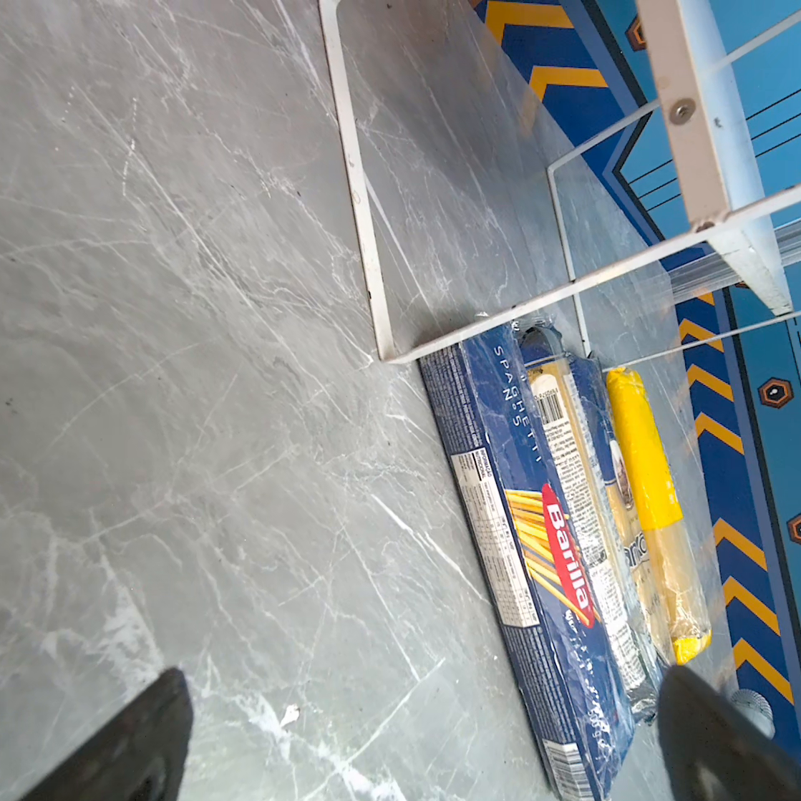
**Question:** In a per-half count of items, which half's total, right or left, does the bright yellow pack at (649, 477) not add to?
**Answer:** left

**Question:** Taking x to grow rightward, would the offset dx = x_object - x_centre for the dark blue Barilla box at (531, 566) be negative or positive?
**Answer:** positive

